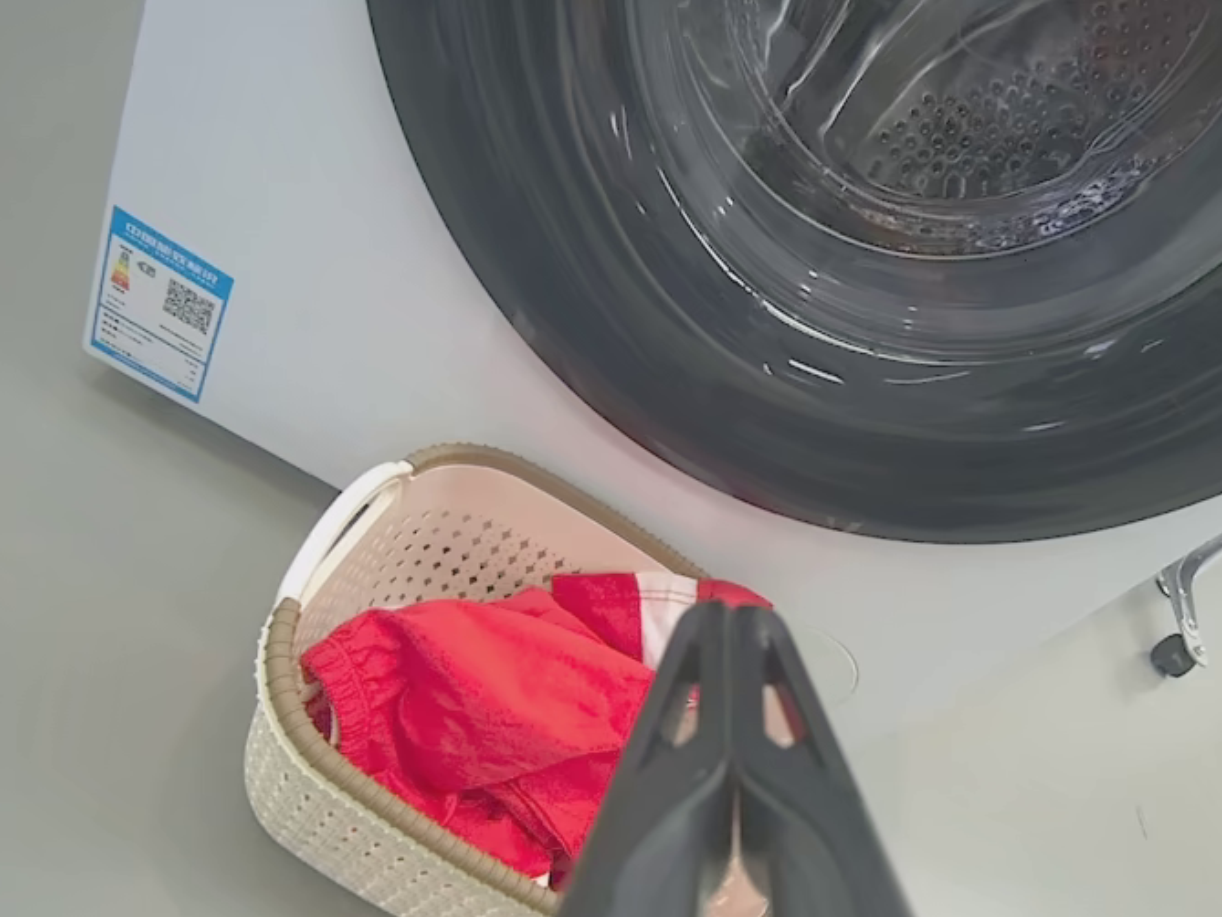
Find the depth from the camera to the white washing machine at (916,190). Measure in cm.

It's about 42.0 centimeters away.

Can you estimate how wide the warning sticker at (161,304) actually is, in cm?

Close to 6.8 centimeters.

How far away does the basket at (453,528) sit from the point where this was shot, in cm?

Estimated at 50.1 centimeters.

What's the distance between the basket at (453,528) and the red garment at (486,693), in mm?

Straight line: 124 millimeters.

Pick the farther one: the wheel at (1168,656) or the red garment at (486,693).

My answer is the wheel.

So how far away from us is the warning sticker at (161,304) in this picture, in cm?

It's 47.6 centimeters away.

